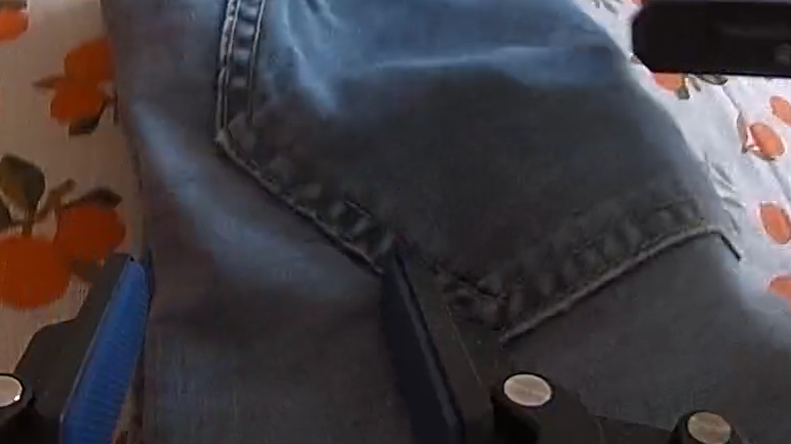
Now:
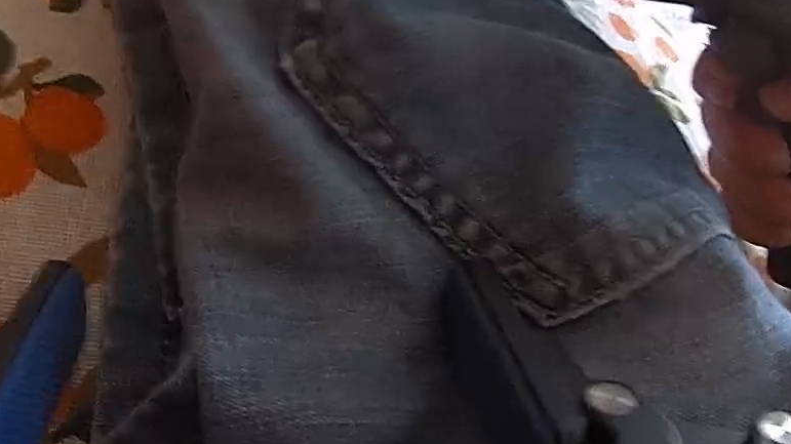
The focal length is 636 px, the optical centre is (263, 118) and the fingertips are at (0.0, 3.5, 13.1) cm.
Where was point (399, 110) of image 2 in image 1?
[328, 160]
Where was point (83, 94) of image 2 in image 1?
[104, 205]
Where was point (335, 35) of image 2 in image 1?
[262, 104]
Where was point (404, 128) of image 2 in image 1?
[335, 177]
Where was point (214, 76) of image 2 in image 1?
[153, 166]
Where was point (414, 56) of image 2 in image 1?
[339, 105]
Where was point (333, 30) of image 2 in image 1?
[260, 100]
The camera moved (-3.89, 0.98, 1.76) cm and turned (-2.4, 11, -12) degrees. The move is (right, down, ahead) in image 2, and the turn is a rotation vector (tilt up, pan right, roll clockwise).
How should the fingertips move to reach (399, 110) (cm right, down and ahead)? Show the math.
Same point in image 1: (328, 160)
Lens distortion: small
With the camera's turn undone = (328, 160) rotated by (2.4, -11, 12) degrees = (199, 133)
Parallax in x = 199 - 399 = -200 px
Pixels from centre = 199 - 263 = -64 px
Depth = (focal length * move right - pixels from centre * move ahead) / parallax = (636 * (-3.89) - (-64) * 1.76) / (-200) = (-2474.04 - (-112.64)) / (-200) = -2361.4 / (-200) = 11.8 cm
Right of the camera = (x - centre x) * depth / focal length = (399 - 263) * 11.8 / 636 = 2.5 cm
Down from the camera = (y - centre y) * depth / focal length = (110 - 118) * 11.8 / 636 = -0.1 cm
From the fingertips = (right, down, depth) - fingertips = (2.5, -0.1, 11.8) - (0.0, 3.5, 13.1) = (2.5, -3.6, -1.3) cm
If I closed now, would that point be between the fingertips? no
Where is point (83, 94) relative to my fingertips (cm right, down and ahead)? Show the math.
Same point in image 1: (104, 205)
Lens distortion: small
With the camera's turn undone = (104, 205) rotated by (2.4, -11, 12) degrees = (-46, 133)
Parallax in x = -46 - 83 = -129 px
Pixels from centre = -46 - 263 = -309 px
Depth = (focal length * move right - pixels from centre * move ahead) / parallax = (636 * (-3.89) - (-309) * 1.76) / (-129) = (-2474.04 - (-543.84)) / (-129) = -1930.2 / (-129) = 15.0 cm
Right of the camera ~ -4.4 cm
Down from the camera ~ -0.6 cm
From the fingertips = (right, down, depth) - fingertips = (-4.4, -0.6, 15.0) - (0.0, 3.5, 13.1) = (-4.4, -4.1, 1.9) cm
If I closed now, would that point be between the fingertips? no
